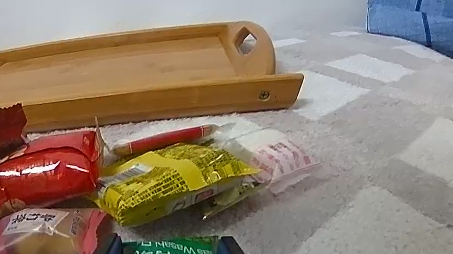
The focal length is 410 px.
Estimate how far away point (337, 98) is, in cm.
32.5
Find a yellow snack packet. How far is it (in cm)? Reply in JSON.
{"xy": [140, 189], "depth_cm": 18.7}
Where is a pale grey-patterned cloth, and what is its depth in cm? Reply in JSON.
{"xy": [446, 187], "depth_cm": 20.9}
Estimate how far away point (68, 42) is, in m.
0.53
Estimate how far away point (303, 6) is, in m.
0.73
